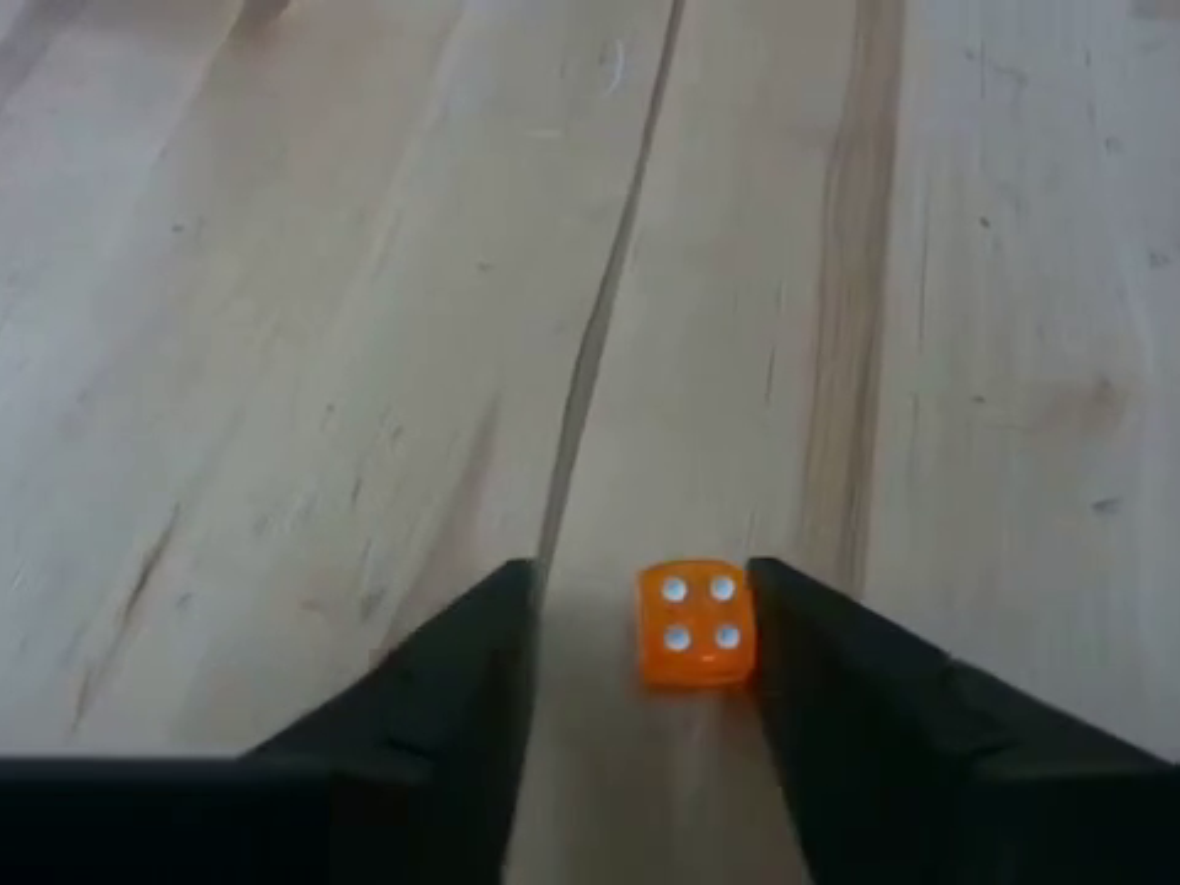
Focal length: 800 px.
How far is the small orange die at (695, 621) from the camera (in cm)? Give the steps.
Real size ≈ 1.6 cm
Opposite edges: (693, 559), (698, 689)
Size in the image = √((698 - 693)² + (689 - 559)²) = 130 px
Distance = focal length × real size / size in the image = 800 × 1.6 / 130 = 9.8 cm
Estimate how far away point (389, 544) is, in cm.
11.1
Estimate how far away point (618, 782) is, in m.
0.099
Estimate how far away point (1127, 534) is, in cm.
11.1
